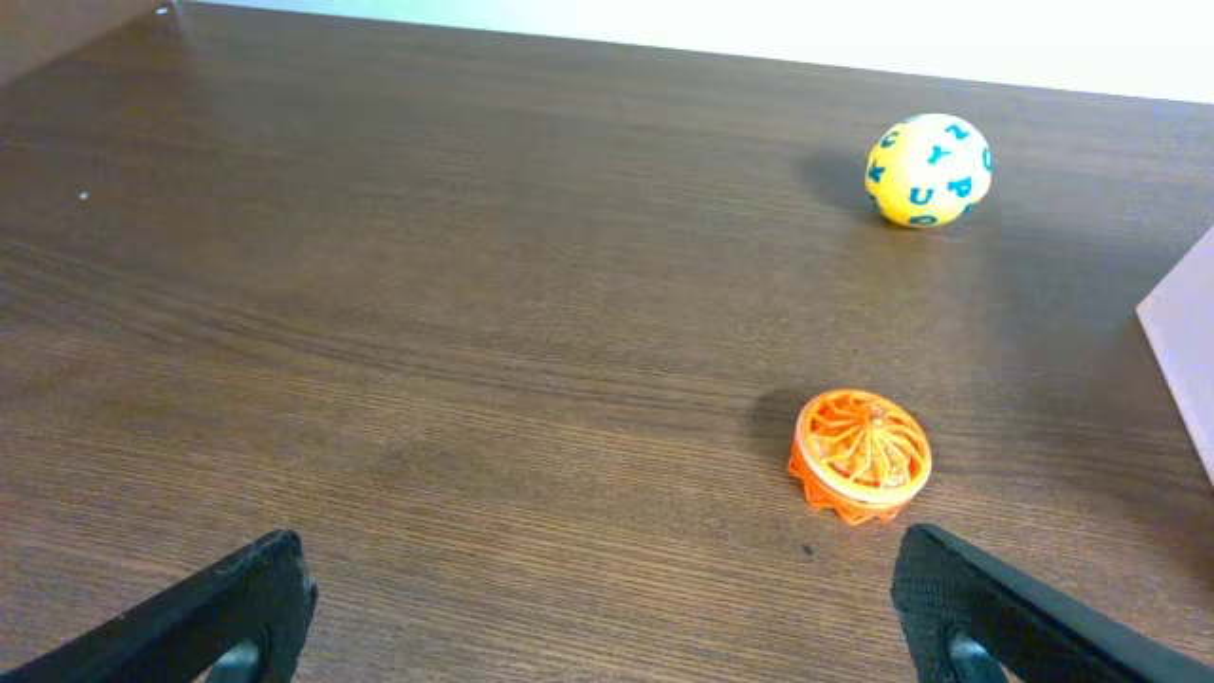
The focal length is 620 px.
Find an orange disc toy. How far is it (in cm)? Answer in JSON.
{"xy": [862, 456], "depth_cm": 23.6}
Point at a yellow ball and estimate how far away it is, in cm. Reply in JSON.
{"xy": [932, 171], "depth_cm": 33.6}
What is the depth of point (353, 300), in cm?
32.3
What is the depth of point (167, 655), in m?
0.066
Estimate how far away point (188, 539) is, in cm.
23.2
